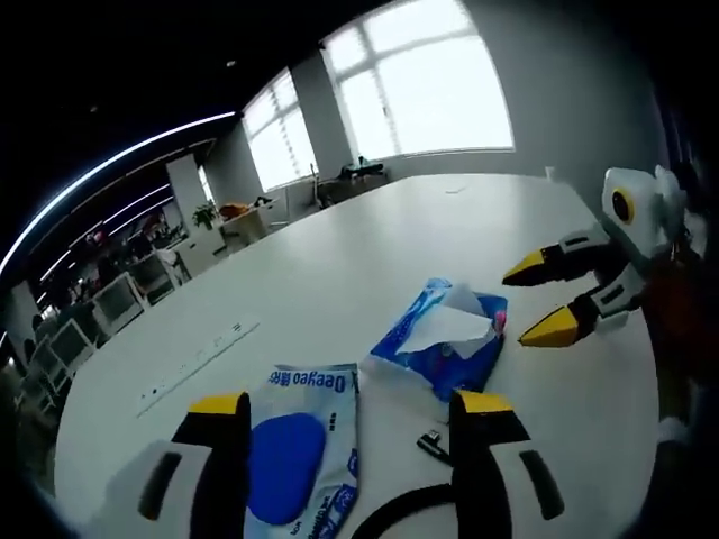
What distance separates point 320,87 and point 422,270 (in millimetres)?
3193

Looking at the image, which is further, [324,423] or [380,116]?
[380,116]

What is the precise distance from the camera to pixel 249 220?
9.977 ft

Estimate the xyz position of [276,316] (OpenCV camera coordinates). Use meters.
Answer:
(-0.136, 0.056, 0.388)

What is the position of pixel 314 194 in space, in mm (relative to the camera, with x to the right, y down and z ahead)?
(-511, -1067, 2680)

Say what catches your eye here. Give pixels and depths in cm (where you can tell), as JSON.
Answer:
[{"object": "flat blue-and-white wet wipes pack", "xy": [300, 449], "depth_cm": 15.8}, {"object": "black cable", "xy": [393, 514]}, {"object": "white table", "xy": [337, 258], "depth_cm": 54.5}, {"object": "long flush strip", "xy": [198, 361], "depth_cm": 31.8}, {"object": "blue tissue pack", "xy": [442, 337], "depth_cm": 15.8}]

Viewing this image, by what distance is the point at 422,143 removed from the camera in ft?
6.330

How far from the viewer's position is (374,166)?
2.193 meters

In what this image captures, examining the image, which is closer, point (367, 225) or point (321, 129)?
point (367, 225)

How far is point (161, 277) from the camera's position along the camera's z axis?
2016 millimetres

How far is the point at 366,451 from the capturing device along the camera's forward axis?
0.529 ft

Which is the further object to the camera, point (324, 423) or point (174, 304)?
point (174, 304)

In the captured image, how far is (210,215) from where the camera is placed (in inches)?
115.33

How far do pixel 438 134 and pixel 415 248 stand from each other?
190.8cm

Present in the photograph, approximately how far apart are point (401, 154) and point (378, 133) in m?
0.413

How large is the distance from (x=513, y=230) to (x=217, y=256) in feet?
10.595

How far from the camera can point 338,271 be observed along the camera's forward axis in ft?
1.594

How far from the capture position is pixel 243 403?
9.2 cm
